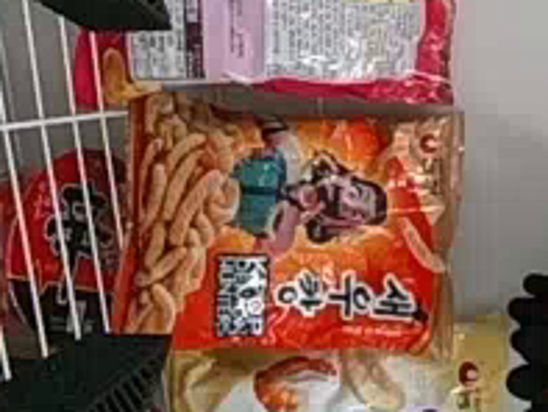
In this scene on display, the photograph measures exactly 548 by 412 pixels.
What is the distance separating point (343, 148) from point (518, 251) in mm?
148

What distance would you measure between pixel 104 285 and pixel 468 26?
0.996 ft

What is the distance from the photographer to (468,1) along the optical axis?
38.8 centimetres

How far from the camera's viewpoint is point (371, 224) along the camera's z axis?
383 millimetres

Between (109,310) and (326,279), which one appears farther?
(109,310)

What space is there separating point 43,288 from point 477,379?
29.7 cm

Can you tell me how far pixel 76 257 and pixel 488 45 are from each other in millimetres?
311

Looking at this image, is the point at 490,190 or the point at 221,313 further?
the point at 490,190

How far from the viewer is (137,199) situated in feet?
1.28

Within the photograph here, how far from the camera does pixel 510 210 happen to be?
1.341ft

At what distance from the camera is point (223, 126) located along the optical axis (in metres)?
0.39

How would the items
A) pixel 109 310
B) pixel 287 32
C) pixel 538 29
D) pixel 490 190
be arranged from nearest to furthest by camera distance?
pixel 287 32
pixel 538 29
pixel 490 190
pixel 109 310

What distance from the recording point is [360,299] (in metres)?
0.39

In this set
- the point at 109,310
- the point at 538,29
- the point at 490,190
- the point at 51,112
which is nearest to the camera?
the point at 538,29

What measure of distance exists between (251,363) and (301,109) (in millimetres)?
178

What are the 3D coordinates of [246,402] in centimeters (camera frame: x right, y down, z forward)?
(-1.6, 12.9, 41.2)

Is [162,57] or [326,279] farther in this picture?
[326,279]

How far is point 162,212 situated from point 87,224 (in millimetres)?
79

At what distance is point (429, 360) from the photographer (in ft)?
1.35

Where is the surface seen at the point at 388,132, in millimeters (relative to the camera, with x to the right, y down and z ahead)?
(78, -50, 405)

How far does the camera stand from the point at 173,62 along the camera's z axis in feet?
1.16

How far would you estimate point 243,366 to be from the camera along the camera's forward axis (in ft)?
1.38

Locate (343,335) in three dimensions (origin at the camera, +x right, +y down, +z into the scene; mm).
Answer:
(46, 83, 392)
